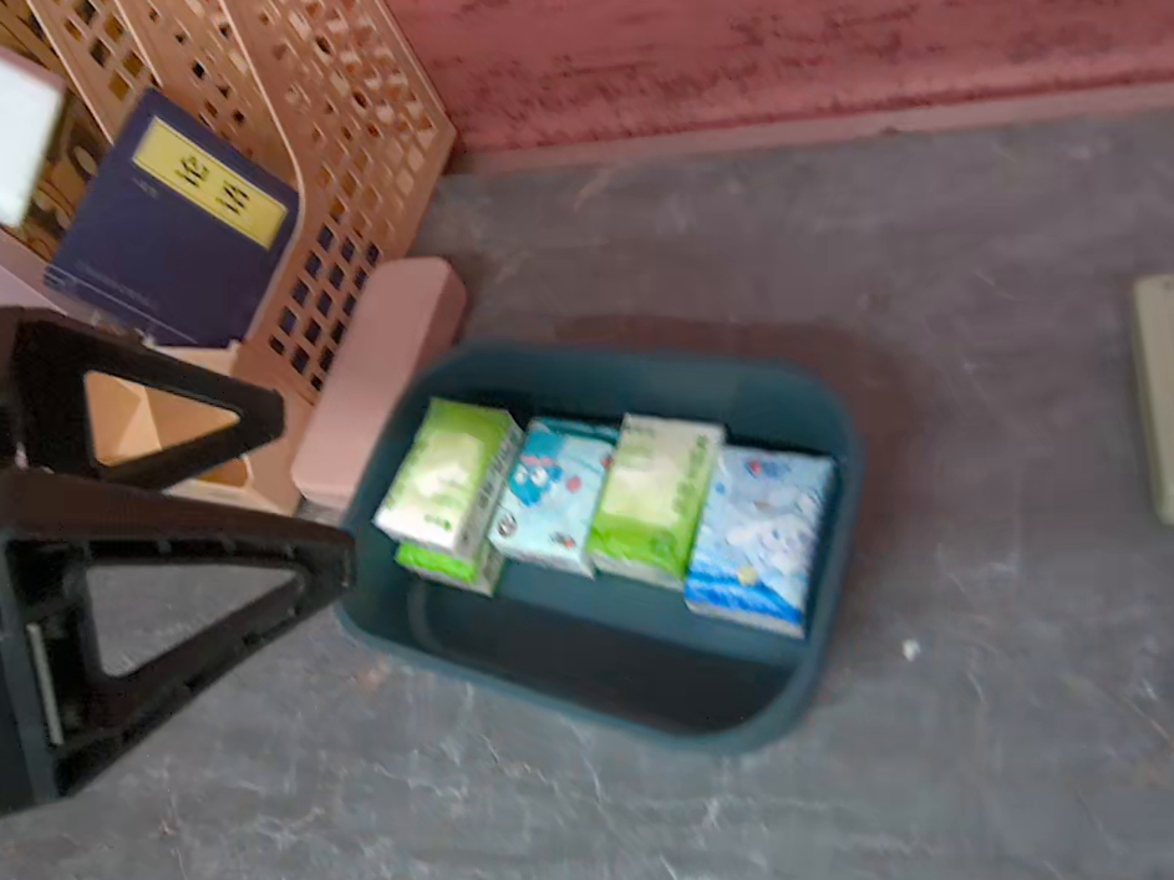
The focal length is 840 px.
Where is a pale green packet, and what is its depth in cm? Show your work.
Position in the image: (656, 489)
Edge pixels: (631, 577), (675, 420)
Size in pixels = √((675 − 631)² + (577 − 420)²) = 163 px
Actual size ≈ 7.7 cm
Depth = focal length × actual size ÷ size in pixels = 840 × 7.7 ÷ 163 = 39.7 cm
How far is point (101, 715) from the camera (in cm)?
18.3
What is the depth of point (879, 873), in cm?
32.8
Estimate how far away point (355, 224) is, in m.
0.569
